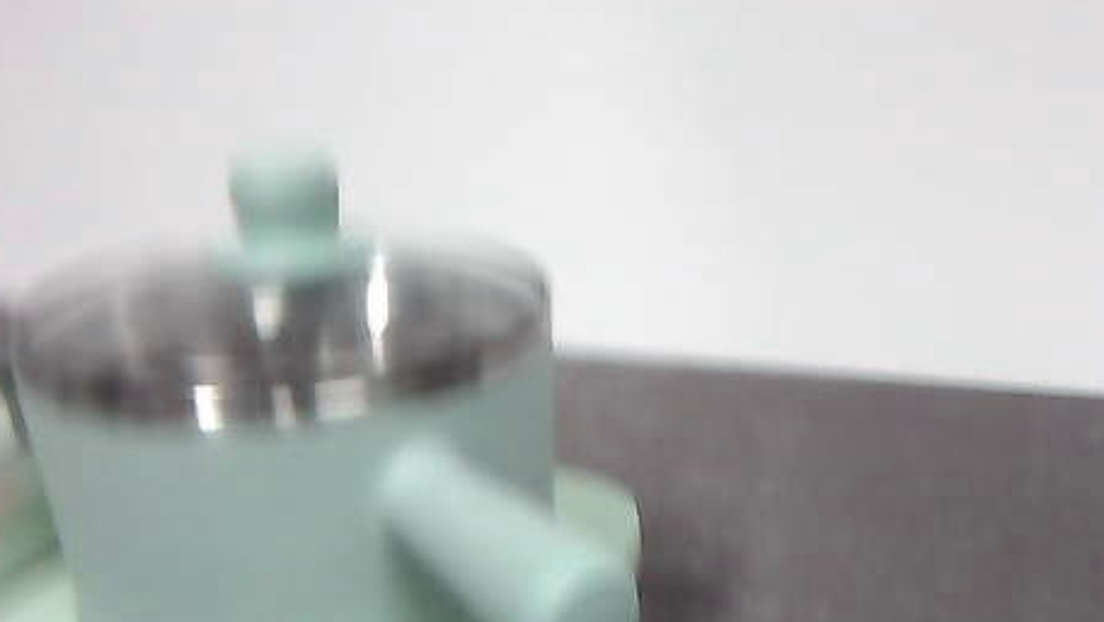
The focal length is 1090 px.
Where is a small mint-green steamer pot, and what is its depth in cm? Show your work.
Position in the image: (289, 427)
Opposite edges: (55, 523), (550, 385)
Apparent span = √((550 - 55)² + (523 - 385)²) = 514 px
Actual span ≈ 14.6 cm
Distance from the camera = focal length × actual span / apparent span = 1090 × 14.6 / 514 = 31.0 cm
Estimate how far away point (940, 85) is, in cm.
66.0
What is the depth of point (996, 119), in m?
0.659
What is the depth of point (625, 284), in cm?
76.7
